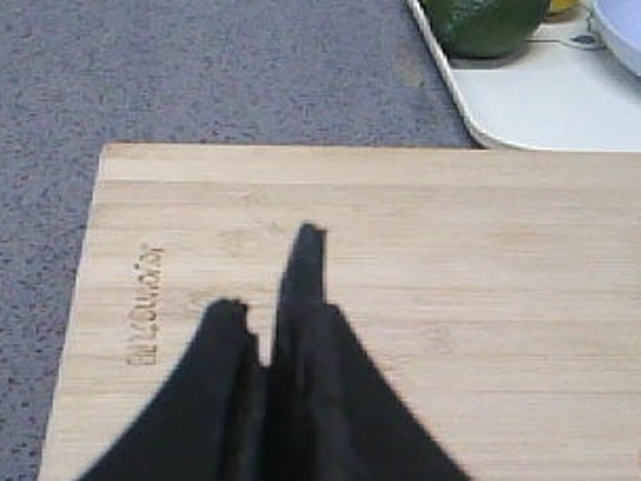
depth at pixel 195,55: 604 millimetres.
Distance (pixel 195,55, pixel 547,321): 304 millimetres.
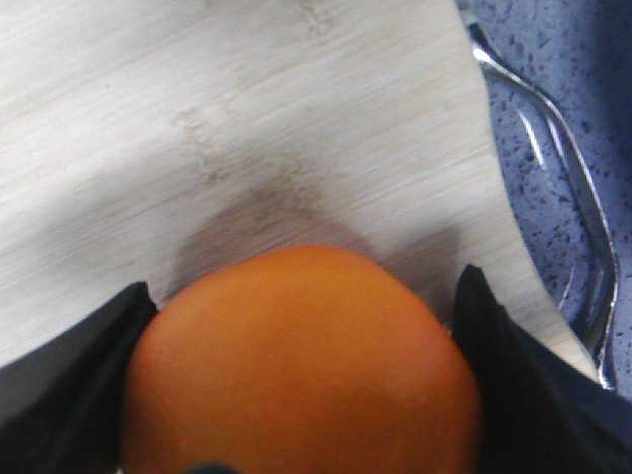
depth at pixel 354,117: 122 millimetres.
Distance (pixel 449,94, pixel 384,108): 16 millimetres.
